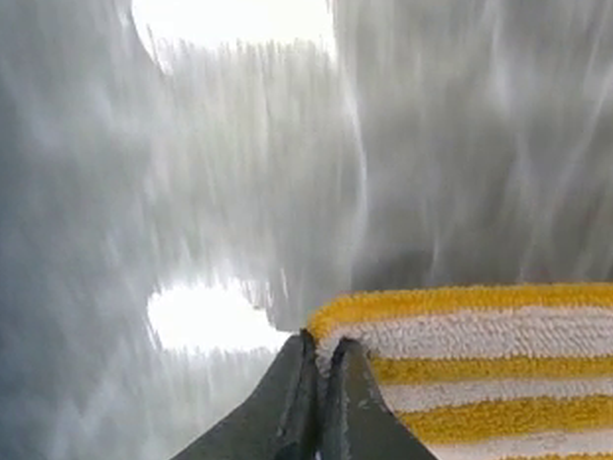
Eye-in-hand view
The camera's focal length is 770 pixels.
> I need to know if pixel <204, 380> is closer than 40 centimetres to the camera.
Yes.
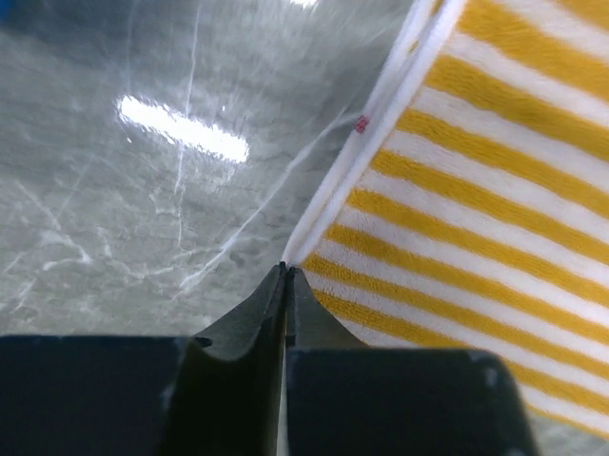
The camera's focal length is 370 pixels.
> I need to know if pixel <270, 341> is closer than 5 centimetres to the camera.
No.
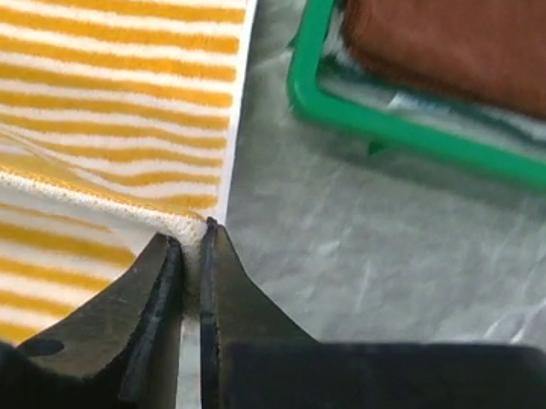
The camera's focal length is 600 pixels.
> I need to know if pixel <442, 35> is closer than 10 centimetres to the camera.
No.
